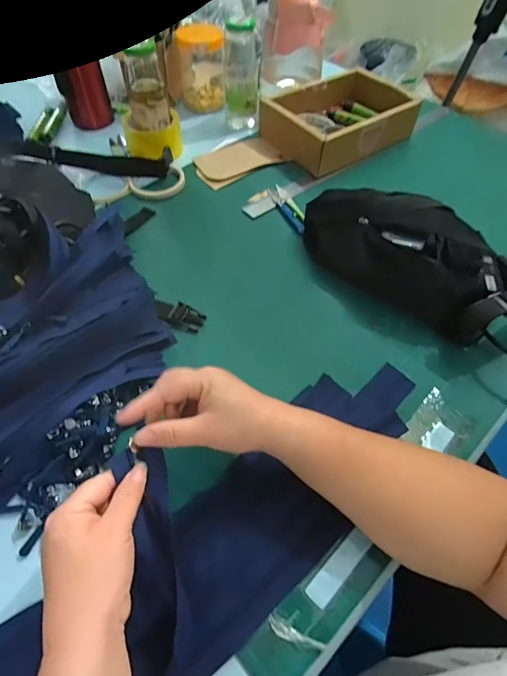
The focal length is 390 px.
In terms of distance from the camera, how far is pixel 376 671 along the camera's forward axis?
1.378ft

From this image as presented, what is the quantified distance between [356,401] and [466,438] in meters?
0.115

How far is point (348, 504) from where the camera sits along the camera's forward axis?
32.4 centimetres

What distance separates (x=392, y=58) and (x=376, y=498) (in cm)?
186.1

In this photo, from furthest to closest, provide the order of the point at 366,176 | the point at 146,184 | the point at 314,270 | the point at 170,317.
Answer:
the point at 366,176 > the point at 146,184 > the point at 314,270 > the point at 170,317

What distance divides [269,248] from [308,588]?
41.1 cm

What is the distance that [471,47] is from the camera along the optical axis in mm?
1197

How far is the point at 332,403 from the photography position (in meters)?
0.430

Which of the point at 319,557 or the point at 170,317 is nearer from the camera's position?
the point at 319,557

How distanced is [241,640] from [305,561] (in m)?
0.077

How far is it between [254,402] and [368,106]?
0.700m

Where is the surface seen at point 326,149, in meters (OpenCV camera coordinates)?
(0.114, -0.295, 0.611)

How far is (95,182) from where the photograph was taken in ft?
2.114

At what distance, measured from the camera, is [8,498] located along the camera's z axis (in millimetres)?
365

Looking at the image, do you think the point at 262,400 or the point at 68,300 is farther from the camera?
the point at 68,300

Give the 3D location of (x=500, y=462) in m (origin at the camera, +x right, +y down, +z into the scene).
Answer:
(0.830, 0.419, 1.310)

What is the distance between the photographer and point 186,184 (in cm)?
64.1

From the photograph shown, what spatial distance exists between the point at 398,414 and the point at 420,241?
20.8cm

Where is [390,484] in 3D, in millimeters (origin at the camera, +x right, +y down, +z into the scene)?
(108, 116, 307)

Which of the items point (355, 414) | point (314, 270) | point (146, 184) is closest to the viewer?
point (355, 414)

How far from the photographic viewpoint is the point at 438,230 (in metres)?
0.476

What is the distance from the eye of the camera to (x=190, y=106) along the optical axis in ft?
2.582

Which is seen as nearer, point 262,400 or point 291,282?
point 262,400
